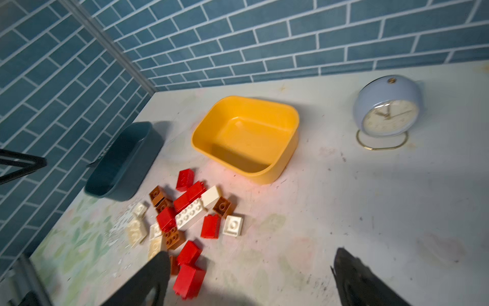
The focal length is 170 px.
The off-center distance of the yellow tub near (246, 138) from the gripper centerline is 2 millimetres to the left.
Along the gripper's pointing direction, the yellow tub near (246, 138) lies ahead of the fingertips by 361 millimetres.
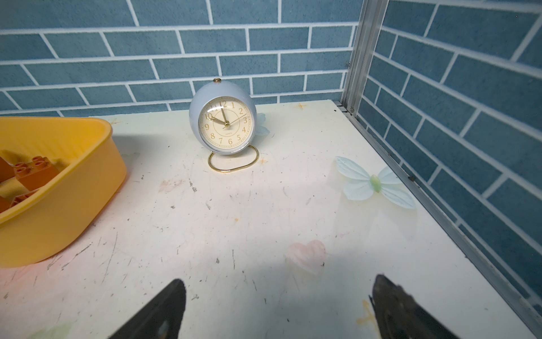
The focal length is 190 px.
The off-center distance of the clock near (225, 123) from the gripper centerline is 62 millimetres to the left.
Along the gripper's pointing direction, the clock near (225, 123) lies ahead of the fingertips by 182 millimetres.
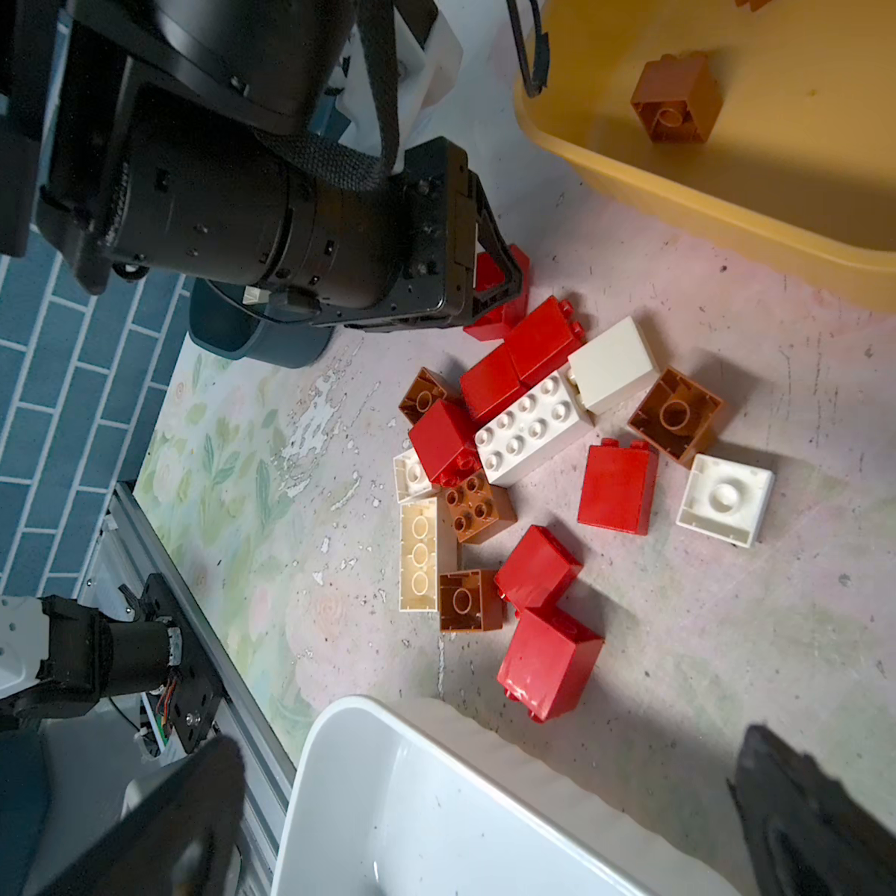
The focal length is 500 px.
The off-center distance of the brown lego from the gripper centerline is 95 millimetres to the right.
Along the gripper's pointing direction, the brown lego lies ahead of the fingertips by 228 millimetres.
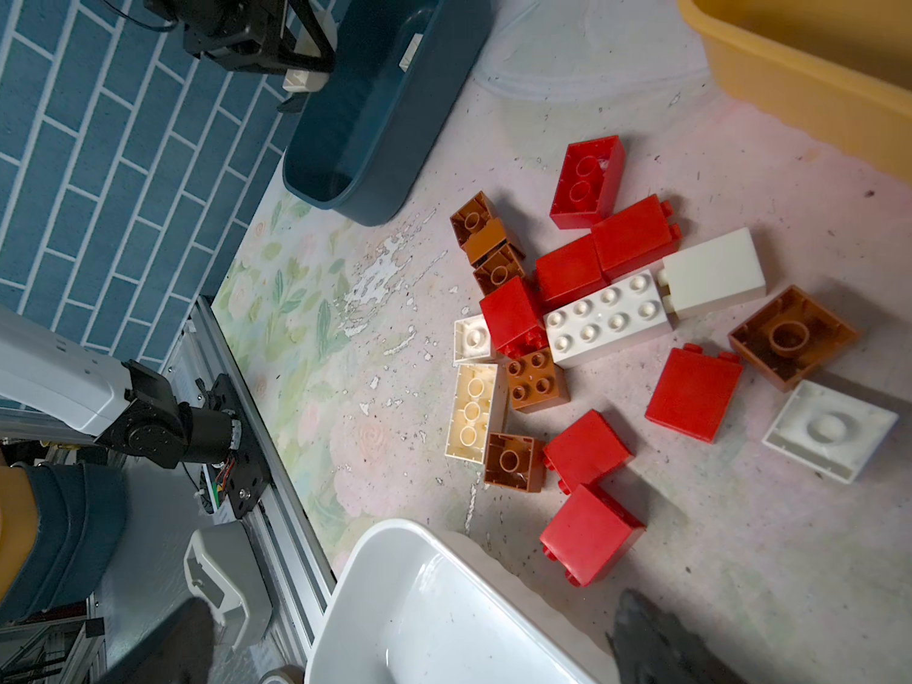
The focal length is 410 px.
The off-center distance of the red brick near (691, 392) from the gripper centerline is 148 millimetres to the right.
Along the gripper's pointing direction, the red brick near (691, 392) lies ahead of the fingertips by 123 millimetres.
